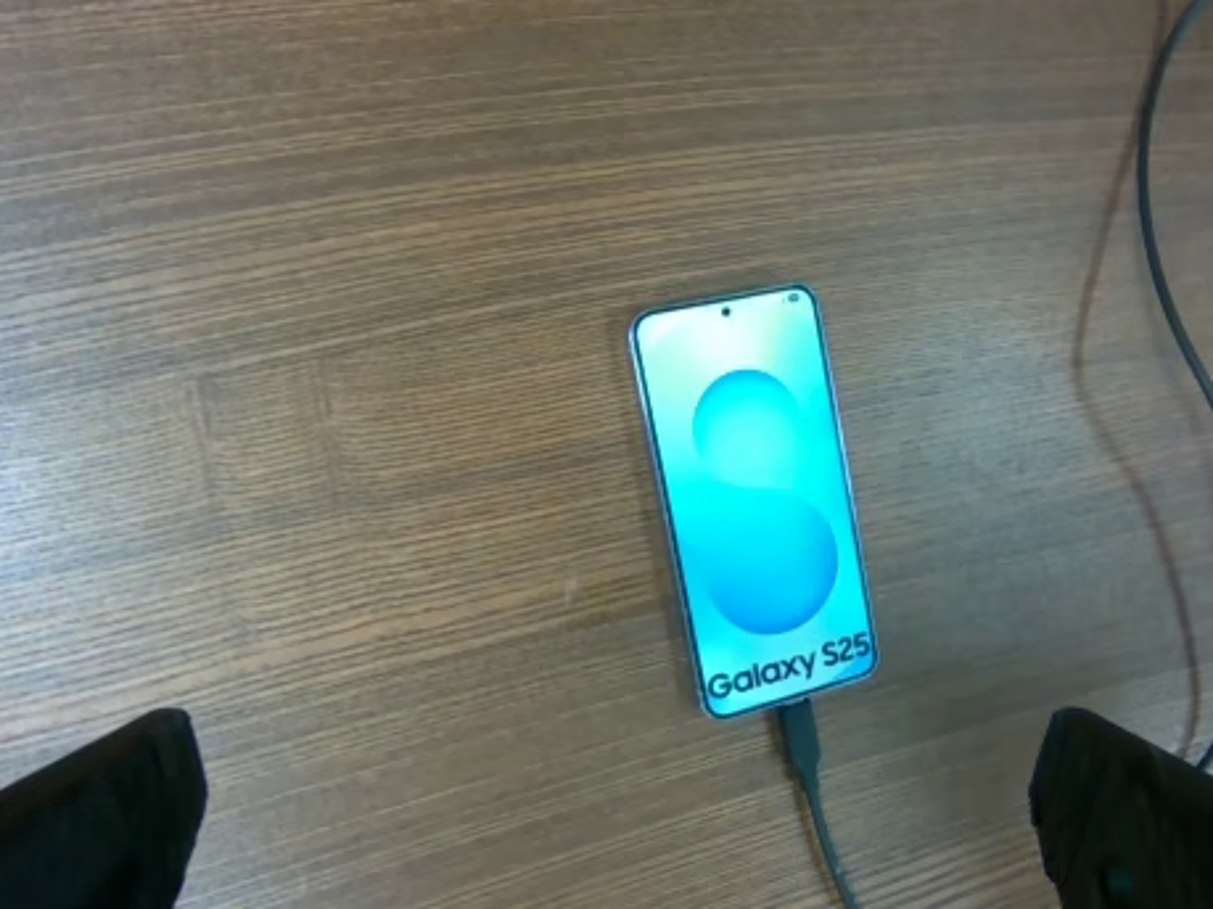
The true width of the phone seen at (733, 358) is 0.068 m.
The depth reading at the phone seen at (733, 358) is 0.300 m.
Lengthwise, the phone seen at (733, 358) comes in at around 0.145 m.
